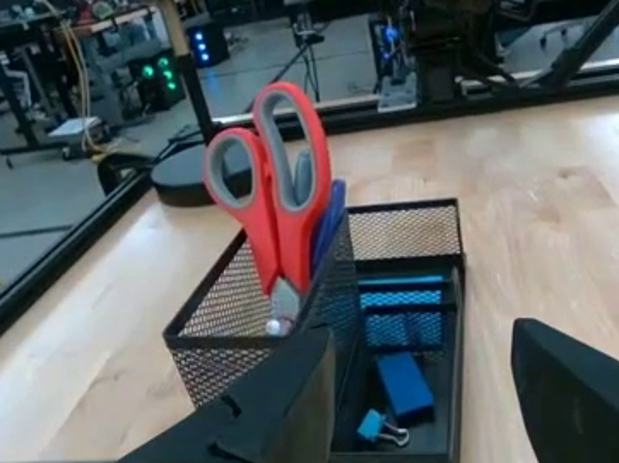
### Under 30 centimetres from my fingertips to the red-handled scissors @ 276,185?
yes

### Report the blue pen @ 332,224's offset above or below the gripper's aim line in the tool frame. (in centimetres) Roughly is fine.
For the arm to point straight at the blue pen @ 332,224, its up/down shift in the gripper's own frame is 3 centimetres down.

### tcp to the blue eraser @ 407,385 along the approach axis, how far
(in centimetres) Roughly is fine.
I'd say 16 centimetres.

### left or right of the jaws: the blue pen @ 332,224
My answer: left.

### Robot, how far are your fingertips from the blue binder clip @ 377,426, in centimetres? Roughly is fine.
Looks like 19 centimetres.

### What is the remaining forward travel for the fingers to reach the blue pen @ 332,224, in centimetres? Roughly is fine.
Estimated 17 centimetres.

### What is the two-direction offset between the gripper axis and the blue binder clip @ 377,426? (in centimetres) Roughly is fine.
It's 1 centimetre left and 13 centimetres down in the gripper's frame.

